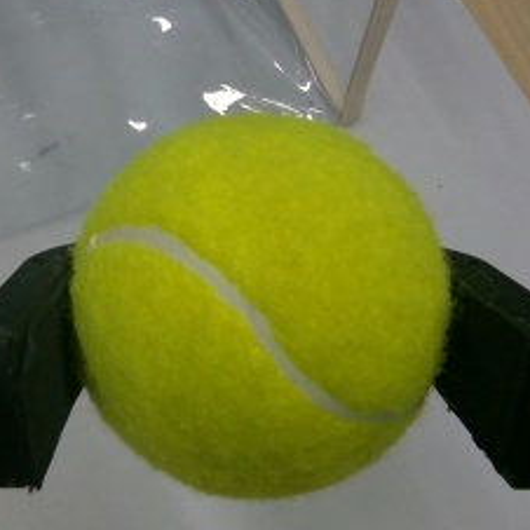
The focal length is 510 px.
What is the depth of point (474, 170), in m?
0.280
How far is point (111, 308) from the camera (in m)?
0.073
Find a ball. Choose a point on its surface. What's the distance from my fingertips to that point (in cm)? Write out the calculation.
Where the fingertips would meet: pixel (248, 277), depth ≈ 11.2 cm
Ball: pixel (263, 308), depth ≈ 6.4 cm
Forward = object depth − fingertip depth = 6.4 − 11.2 = -4.8 cm
Right of the fingertips ≈ -0.2 cm
Down from the fingertips ≈ 0.1 cm
Distance = √(forward² + right² + down²) = √((-4.8)² + (-0.2)² + 0.1²) = 4.8 cm
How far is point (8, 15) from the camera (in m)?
0.275
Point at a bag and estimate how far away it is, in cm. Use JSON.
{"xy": [3, 87], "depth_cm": 26.0}
